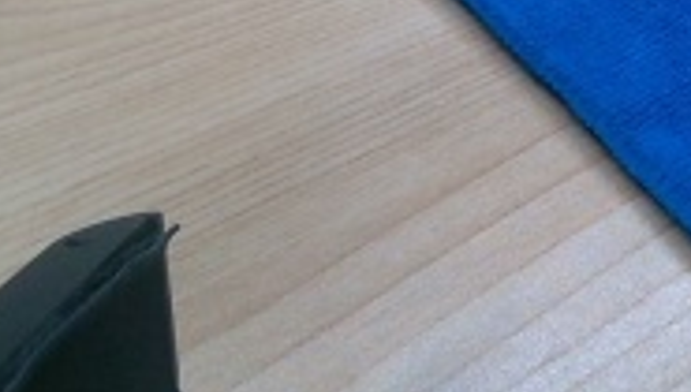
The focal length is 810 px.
Relative to the camera, the spot at pixel x=39, y=371 sits at a depth of 7.1 centimetres.
The spot at pixel x=323, y=98 appears at a camera distance of 17.5 centimetres.
Measured from the camera, the spot at pixel x=610, y=341 is 13.9 centimetres away.
The spot at pixel x=382, y=13 sits 18.8 centimetres from the camera.
